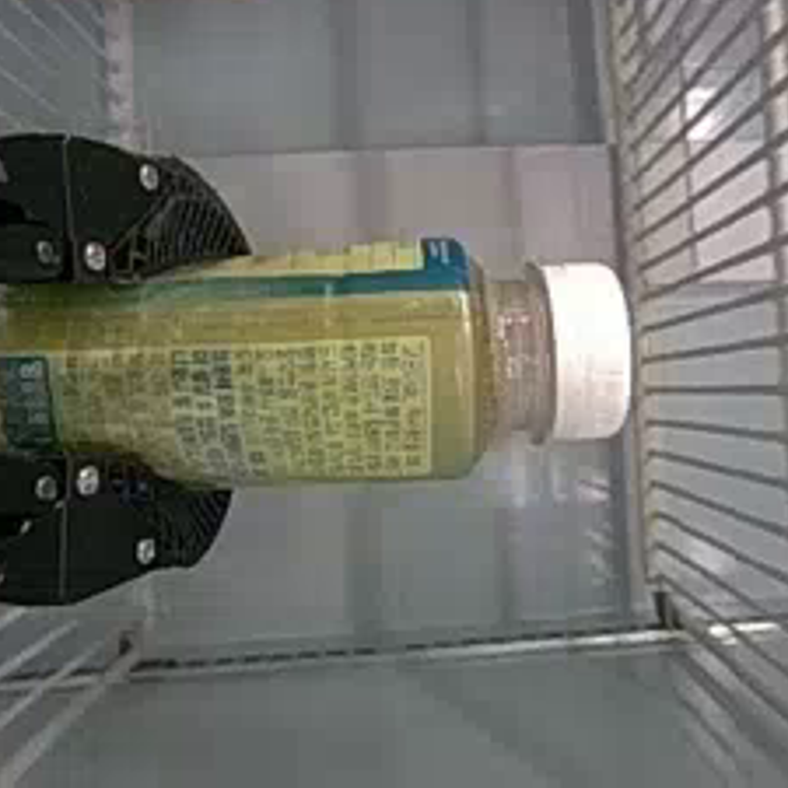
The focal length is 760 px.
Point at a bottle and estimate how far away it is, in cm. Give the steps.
Position in the image: (306, 365)
Endpoints: (234, 260), (241, 480)
Apparent size = √((241 - 234)² + (480 - 260)²) = 220 px
Actual size ≈ 4.6 cm
Depth = focal length · actual size / apparent size = 760 · 4.6 / 220 = 15.9 cm
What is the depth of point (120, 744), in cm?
30.7
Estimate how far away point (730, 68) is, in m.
0.397
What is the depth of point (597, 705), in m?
0.325
